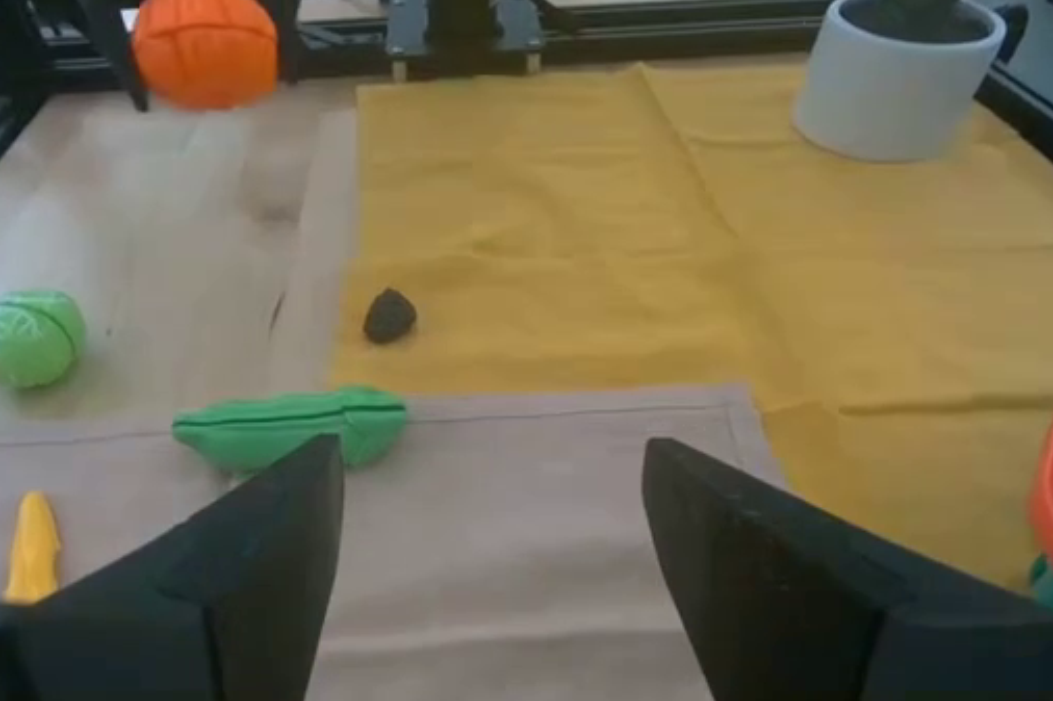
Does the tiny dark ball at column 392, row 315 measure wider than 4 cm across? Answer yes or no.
No
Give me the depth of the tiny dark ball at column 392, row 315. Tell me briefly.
33.7 cm from the camera.
